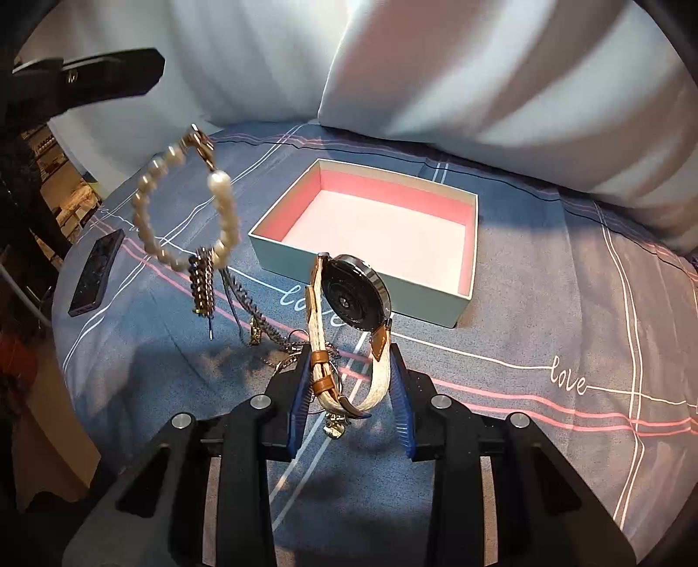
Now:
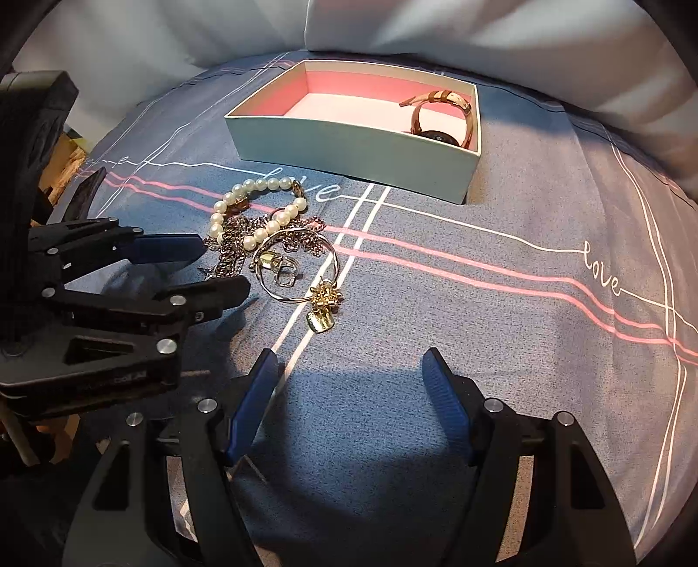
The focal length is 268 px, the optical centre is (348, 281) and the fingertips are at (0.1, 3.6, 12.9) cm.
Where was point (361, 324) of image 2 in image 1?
[365, 435]
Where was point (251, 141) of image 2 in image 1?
[271, 258]
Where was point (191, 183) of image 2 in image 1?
[216, 287]
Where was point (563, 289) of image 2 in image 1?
[525, 406]
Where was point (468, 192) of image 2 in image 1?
[459, 319]
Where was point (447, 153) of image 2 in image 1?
[442, 296]
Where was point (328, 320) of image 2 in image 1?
[341, 429]
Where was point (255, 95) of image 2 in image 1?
[275, 208]
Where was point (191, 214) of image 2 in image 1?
[220, 322]
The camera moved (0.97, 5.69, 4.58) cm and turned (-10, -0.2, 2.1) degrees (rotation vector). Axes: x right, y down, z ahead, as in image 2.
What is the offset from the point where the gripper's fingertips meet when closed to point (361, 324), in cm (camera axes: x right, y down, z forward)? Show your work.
Same point in image 1: (365, 435)
Lens distortion: too large to triangulate
Estimated depth ≈ 14.2 cm
Right of the camera = (x − centre x) × depth ÷ focal length = (361 − 348) × 14.2 ÷ 268 = 0.7 cm
Down from the camera = (y − centre y) × depth ÷ focal length = (324 − 281) × 14.2 ÷ 268 = 2.3 cm
Offset = (right, down, depth) − fingertips = (0.7, 2.3, 14.2) − (0.1, 3.6, 12.9) = (0.6, -1.3, 1.3) cm
Is that point where the fingertips would close? no
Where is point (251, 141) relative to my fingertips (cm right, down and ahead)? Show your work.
Same point in image 1: (271, 258)
Lens distortion: too large to triangulate
Estimated depth ≈ 19.5 cm
Right of the camera ≈ -8.2 cm
Down from the camera ≈ -11.9 cm
Offset = (right, down, depth) − fingertips = (-8.2, -11.9, 19.5) − (0.1, 3.6, 12.9) = (-8.3, -15.5, 6.6) cm
Is that point where the fingertips would close? no
